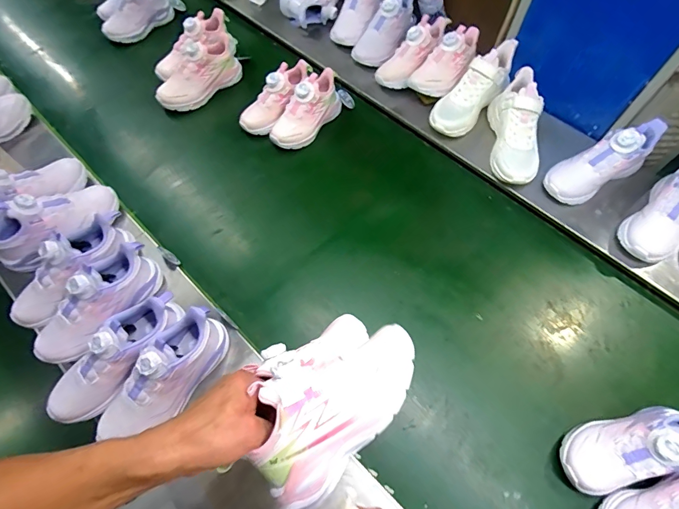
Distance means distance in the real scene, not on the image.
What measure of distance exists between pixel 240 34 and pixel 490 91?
2.023ft

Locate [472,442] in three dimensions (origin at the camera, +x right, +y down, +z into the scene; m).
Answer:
(0.204, 0.288, 0.587)

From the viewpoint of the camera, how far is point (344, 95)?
867 mm

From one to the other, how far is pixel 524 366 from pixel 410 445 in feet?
0.753

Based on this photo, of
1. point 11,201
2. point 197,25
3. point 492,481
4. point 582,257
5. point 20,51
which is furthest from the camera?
point 20,51

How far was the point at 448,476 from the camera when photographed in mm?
564

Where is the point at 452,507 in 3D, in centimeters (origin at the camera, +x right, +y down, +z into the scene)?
(16.3, 36.5, 55.1)

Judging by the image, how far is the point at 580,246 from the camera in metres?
0.744

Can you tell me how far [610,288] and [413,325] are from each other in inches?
14.75

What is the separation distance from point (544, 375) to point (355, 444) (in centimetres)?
44.0

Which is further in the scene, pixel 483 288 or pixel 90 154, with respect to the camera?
pixel 90 154

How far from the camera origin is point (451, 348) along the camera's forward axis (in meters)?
0.647

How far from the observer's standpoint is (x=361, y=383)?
34.1 cm

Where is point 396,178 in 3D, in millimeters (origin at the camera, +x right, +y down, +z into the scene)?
(120, -162, 809)

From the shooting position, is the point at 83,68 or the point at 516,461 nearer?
the point at 516,461

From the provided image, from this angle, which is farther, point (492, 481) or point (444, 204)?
point (444, 204)

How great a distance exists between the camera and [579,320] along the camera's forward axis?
2.185ft

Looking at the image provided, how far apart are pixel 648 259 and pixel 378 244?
1.531 ft

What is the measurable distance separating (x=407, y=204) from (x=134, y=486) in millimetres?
631

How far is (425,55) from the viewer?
2.677 ft

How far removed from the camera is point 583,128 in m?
0.811

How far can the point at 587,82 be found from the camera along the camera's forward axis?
75.5 centimetres

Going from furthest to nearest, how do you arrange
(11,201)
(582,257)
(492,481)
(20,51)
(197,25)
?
(20,51)
(197,25)
(582,257)
(11,201)
(492,481)
